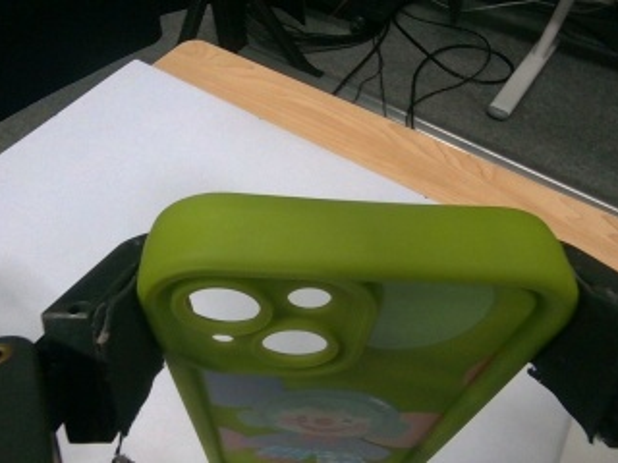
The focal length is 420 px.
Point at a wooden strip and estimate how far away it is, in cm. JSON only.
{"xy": [452, 176], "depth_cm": 44.2}
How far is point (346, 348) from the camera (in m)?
0.081
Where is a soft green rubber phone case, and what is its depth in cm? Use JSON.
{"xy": [350, 317], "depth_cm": 7.5}
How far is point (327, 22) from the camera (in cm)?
163.9
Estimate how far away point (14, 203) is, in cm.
40.6
